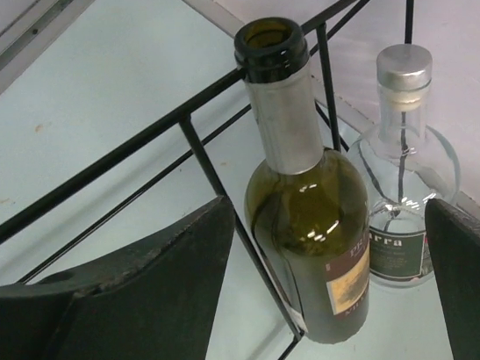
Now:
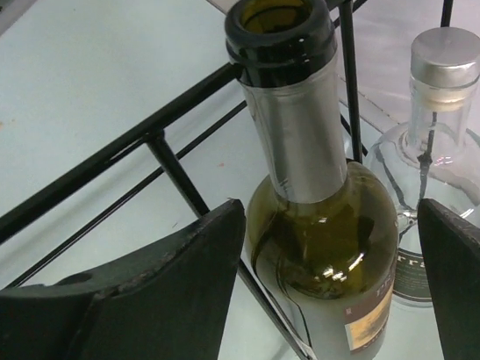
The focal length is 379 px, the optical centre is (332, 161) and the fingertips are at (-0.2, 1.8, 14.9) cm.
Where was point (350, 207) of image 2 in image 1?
[326, 182]
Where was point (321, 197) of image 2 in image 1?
[302, 169]
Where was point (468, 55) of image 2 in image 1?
[420, 65]
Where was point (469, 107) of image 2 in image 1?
[426, 107]
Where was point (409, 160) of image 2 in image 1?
[381, 153]
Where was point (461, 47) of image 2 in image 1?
[415, 59]
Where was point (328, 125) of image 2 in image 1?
[307, 114]
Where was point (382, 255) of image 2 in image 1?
[353, 225]
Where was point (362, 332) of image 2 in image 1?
[343, 294]
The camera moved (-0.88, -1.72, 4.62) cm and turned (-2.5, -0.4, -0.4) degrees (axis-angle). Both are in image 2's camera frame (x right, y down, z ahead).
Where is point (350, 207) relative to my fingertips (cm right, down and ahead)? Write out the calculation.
In image 1: (326, 182)
Lens distortion: small
Without the rotation = (326, 182) rotated by (2.5, 0.4, 0.4) degrees = (329, 165)
Shift in y = 165 - 207 = -42 px
Pixels from centre = 165 - 161 = 4 px
Depth = (focal length * move down - pixels from centre * move ahead) / shift = (379 * (-1.72) - 4 * 4.62) / (-42) = (-651.88 - 18.48) / (-42) = -670.36 / (-42) = 16.0 cm
Right of the camera = (x - centre x) * depth / focal length = (350 - 332) * 16.0 / 379 = 0.8 cm
Down from the camera = (y - centre y) * depth / focal length = (207 - 161) * 16.0 / 379 = 1.9 cm
From the fingertips = (right, down, depth) - fingertips = (0.8, 1.9, 16.0) - (-0.2, 1.8, 14.9) = (1.0, 0.1, 1.1) cm
Between the fingers? maybe
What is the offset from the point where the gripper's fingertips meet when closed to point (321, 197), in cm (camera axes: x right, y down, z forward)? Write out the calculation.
In image 1: (302, 169)
Lens distortion: small
Without the rotation = (302, 169) rotated by (2.5, 0.4, 0.4) degrees = (305, 152)
Shift in y = 152 - 197 = -45 px
Pixels from centre = 152 - 161 = -9 px
Depth = (focal length * move down - pixels from centre * move ahead) / shift = (379 * (-1.72) - (-9) * 4.62) / (-45) = (-651.88 - (-41.58)) / (-45) = -610.3 / (-45) = 13.6 cm
Right of the camera = (x - centre x) * depth / focal length = (321 - 332) * 13.6 / 379 = -0.4 cm
Down from the camera = (y - centre y) * depth / focal length = (197 - 161) * 13.6 / 379 = 1.3 cm
From the fingertips = (right, down, depth) - fingertips = (-0.4, 1.3, 13.6) - (-0.2, 1.8, 14.9) = (-0.2, -0.5, -1.3) cm
Between the fingers? maybe
